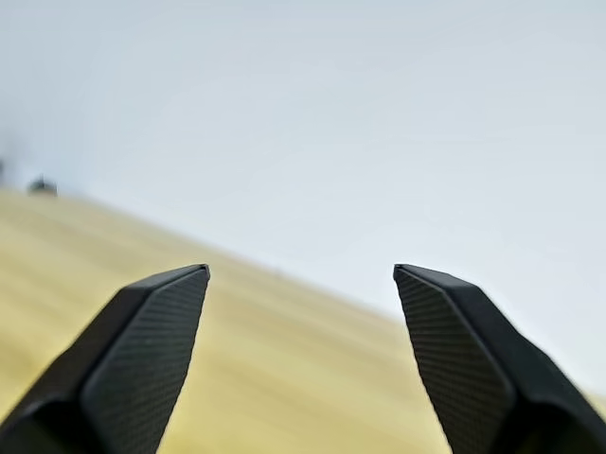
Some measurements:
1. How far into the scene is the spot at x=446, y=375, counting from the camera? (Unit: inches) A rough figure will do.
3 inches
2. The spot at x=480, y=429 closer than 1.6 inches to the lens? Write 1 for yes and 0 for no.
0
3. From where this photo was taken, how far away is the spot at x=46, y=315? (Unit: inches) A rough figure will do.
12 inches
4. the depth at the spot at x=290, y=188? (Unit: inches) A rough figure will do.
25 inches
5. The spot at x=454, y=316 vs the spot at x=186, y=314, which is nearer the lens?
The spot at x=454, y=316
